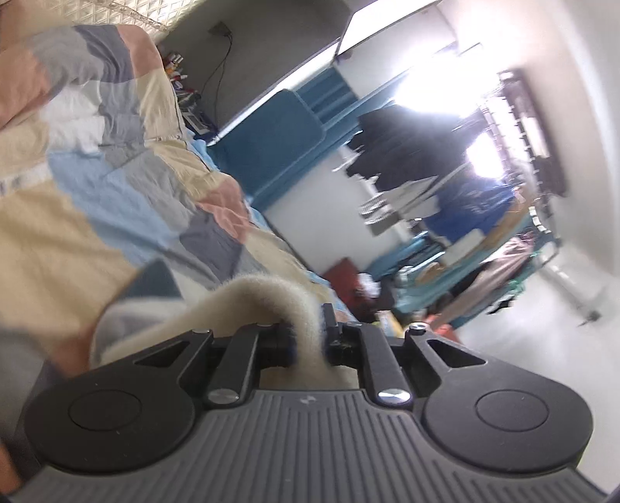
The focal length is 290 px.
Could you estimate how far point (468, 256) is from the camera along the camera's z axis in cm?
169.8

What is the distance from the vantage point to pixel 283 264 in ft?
3.028

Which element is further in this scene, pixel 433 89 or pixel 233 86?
pixel 433 89

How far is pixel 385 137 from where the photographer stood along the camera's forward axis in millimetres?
1552

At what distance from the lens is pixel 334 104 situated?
212.5 cm

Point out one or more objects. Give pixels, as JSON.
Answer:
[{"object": "bright window", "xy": [434, 85]}, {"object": "cable", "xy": [225, 57]}]

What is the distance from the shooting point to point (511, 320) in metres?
2.134

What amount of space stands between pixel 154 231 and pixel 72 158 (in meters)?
0.222

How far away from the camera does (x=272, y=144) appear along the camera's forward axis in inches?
58.84

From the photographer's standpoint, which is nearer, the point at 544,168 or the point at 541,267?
the point at 544,168

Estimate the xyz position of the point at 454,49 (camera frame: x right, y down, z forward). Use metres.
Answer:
(1.237, -1.659, 1.856)

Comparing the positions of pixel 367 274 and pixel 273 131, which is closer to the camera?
pixel 273 131

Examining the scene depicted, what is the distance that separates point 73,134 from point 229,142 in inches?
45.38

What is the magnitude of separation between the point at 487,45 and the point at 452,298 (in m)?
2.009

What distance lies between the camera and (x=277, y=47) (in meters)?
1.247

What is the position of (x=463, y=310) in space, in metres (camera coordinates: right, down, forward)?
(1.050, 0.464, 1.769)

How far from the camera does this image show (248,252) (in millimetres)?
786

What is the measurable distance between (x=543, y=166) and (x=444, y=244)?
134.4cm
